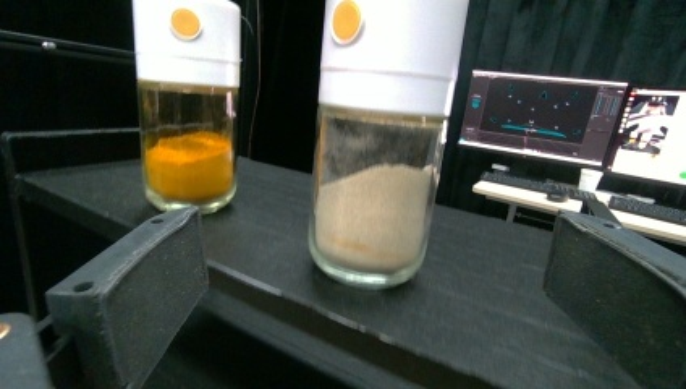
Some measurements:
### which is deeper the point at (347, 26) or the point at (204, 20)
The more distant is the point at (204, 20).

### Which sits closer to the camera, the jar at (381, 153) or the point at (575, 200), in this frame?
the jar at (381, 153)

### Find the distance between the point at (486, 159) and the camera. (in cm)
Maybe 177.0 cm.

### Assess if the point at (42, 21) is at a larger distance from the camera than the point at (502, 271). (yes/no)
Yes

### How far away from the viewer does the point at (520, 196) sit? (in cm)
I'd estimate 129.6 cm.

